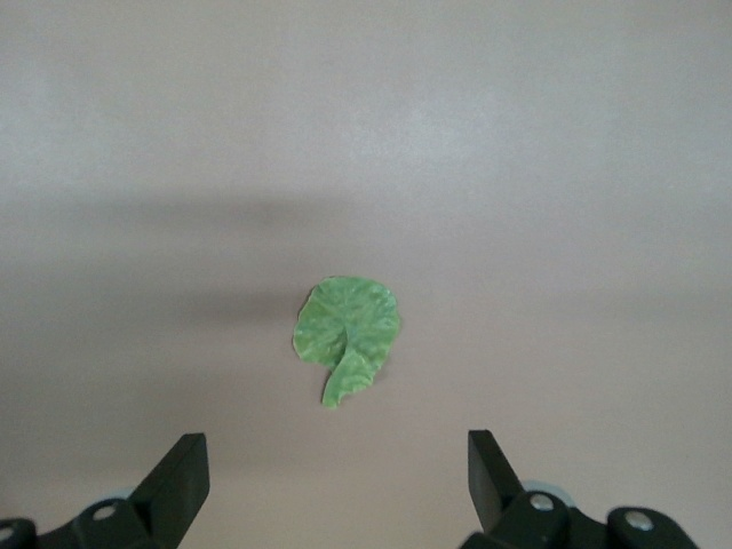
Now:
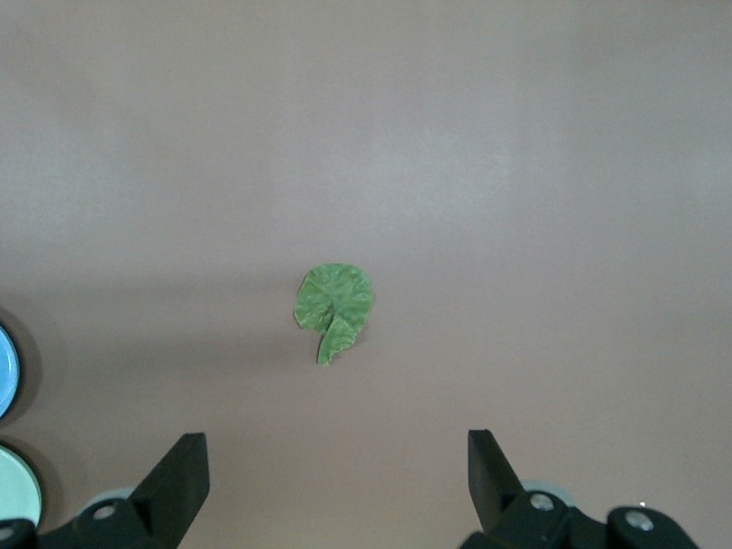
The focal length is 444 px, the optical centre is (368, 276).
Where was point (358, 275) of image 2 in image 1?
[381, 294]
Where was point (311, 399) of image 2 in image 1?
[312, 448]
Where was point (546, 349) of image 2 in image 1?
[620, 397]
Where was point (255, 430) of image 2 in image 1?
[239, 482]
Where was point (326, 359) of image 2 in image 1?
[334, 401]
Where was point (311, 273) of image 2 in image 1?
[318, 290]
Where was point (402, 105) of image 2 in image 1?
[458, 56]
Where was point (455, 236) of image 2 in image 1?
[518, 247]
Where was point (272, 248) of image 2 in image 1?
[265, 254]
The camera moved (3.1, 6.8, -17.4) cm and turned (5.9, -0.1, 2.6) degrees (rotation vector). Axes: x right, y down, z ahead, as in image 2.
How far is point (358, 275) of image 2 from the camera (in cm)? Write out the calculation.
In image 1: (381, 294)
Lens distortion: small
With the camera's turn undone = (381, 294) rotated by (-5.9, 0.1, -2.6) degrees = (384, 340)
Shift in y = 340 - 275 = 65 px
Pixels from centre = 340 - 276 = 64 px
Depth = (focal length × move down - pixels from centre × move ahead) / shift = (444 × 6.8 - 64 × (-17.4)) / 65 = (3019.2 - (-1113.6)) / 65 = 4132.8 / 65 = 63.6 cm
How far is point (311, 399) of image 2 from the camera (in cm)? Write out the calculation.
In image 1: (312, 448)
Lens distortion: small
With the camera's turn undone = (312, 448) rotated by (-5.9, 0.1, -2.6) degrees = (319, 505)
Shift in y = 505 - 399 = 106 px
Pixels from centre = 505 - 276 = 229 px
Depth = (focal length × move down - pixels from centre × move ahead) / shift = (444 × 6.8 - 229 × (-17.4)) / 106 = (3019.2 - (-3984.6)) / 106 = 7003.8 / 106 = 66.1 cm
